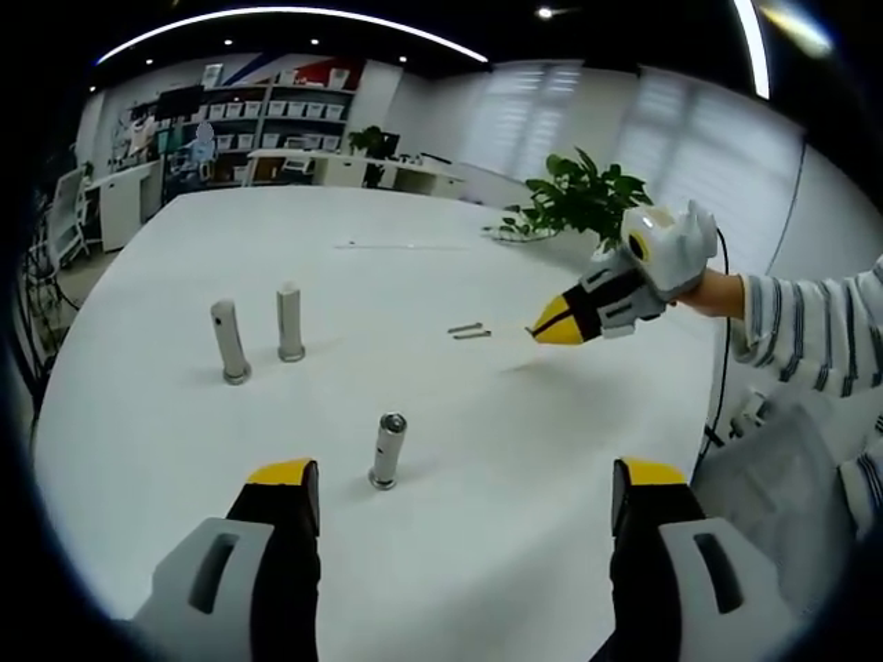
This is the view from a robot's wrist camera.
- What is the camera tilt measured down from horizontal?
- Approx. 33 degrees.
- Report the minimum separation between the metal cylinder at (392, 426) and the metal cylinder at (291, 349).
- Approx. 120 mm.
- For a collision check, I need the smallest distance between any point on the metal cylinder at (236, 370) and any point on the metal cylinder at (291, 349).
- Approx. 29 mm.
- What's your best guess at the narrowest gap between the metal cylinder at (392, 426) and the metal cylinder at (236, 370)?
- Approx. 127 mm.
